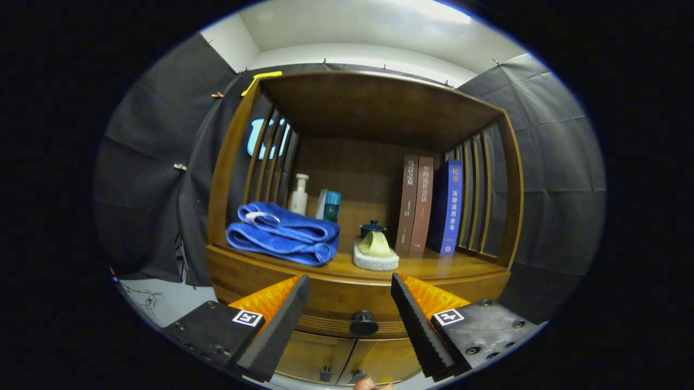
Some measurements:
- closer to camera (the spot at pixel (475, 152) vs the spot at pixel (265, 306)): spot at pixel (265, 306)
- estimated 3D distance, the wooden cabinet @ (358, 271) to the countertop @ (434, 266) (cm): 15
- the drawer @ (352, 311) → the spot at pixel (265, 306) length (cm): 16
